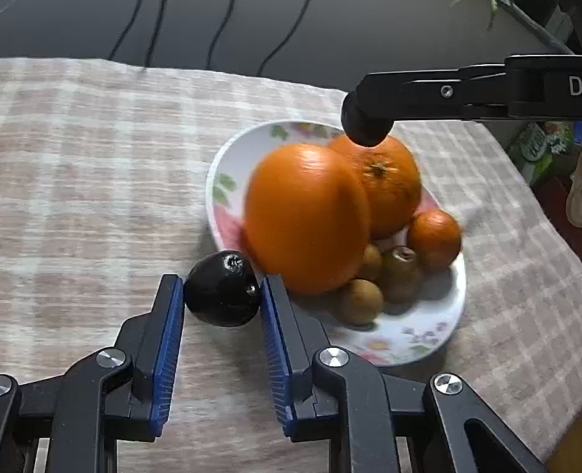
Question: I'm trying to figure out if the spot at <29, 436> or the spot at <105, 75> is closer to the camera. Which?
Answer: spot at <29, 436>

Question: what is distance of the spot at <223, 45> to the camera
[inches]
Answer: 17.2

Question: What distance is the spot at <207, 254> from the camera at in inches?
Answer: 8.2

Question: In three-dimensional space, how far apart are the spot at <320, 327> and the spot at <105, 75> in inches?
Answer: 10.7

Question: Is the spot at <51, 312> less than 3.1 in out from the lens? (yes/no)
Answer: no

